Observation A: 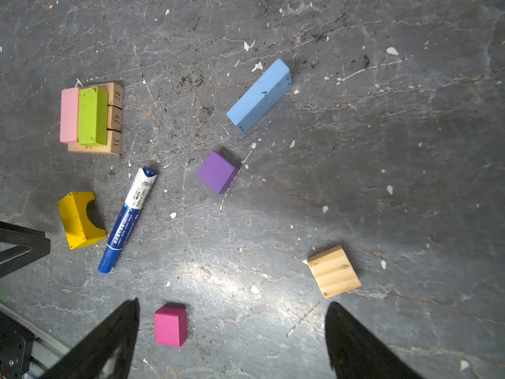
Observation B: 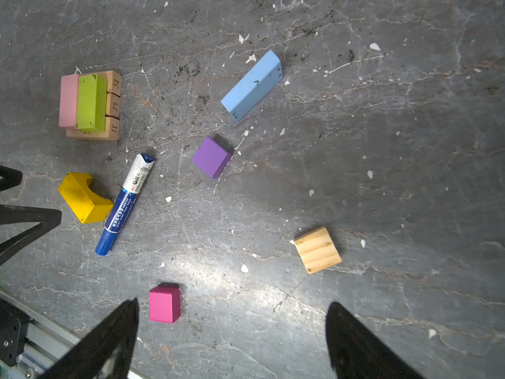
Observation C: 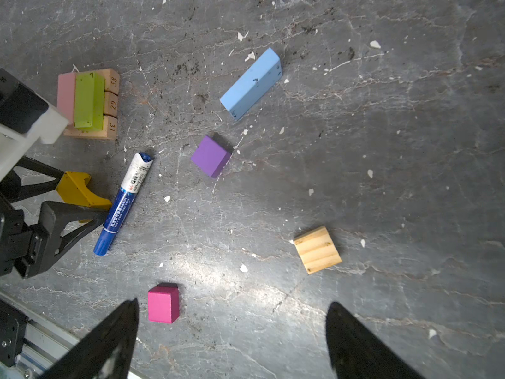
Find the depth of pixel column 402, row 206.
About 7.4 in.

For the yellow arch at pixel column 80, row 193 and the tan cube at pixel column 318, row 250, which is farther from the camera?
The yellow arch.

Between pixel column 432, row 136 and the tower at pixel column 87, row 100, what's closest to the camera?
Pixel column 432, row 136.

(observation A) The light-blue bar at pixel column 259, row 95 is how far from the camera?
About 7.1 in.

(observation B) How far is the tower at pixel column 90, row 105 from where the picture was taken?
About 9.1 in.

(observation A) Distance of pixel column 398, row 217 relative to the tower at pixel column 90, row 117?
About 12.5 in.

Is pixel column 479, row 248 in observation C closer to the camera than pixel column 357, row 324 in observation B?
No.

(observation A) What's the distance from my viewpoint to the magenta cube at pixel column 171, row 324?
About 8.2 in.

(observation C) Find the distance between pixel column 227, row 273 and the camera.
About 8.6 in.

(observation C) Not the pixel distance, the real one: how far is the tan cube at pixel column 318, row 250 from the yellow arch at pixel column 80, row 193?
About 10.6 in.

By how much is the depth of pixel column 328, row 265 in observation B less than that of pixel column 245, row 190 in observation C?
1.2 in.

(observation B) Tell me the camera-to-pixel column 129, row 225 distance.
About 9.8 in.

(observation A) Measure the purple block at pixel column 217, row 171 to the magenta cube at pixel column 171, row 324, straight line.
About 6.0 in.

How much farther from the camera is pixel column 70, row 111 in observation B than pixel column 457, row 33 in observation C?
2.1 in.

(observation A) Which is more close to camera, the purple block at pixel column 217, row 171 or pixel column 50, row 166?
The purple block at pixel column 217, row 171.

